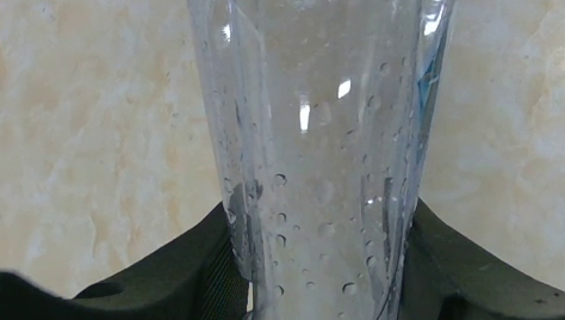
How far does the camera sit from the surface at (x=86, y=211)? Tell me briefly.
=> About 33.5 cm.
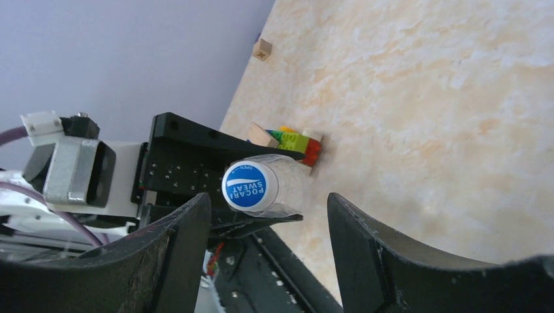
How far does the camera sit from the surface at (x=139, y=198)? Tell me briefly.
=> About 21.9 cm.
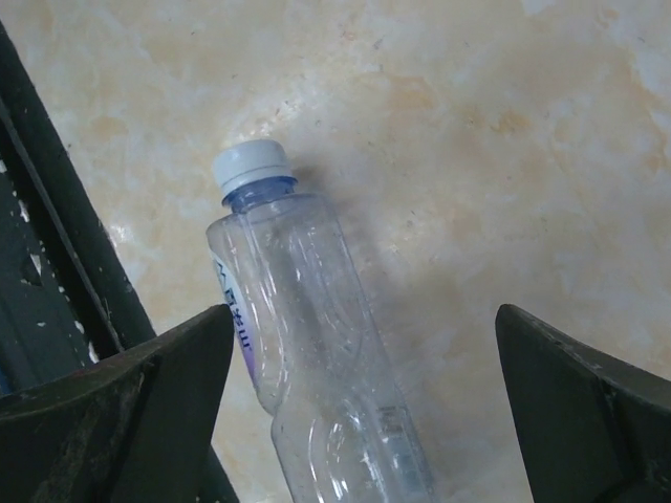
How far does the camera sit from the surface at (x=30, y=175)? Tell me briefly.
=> About 28.1 cm.
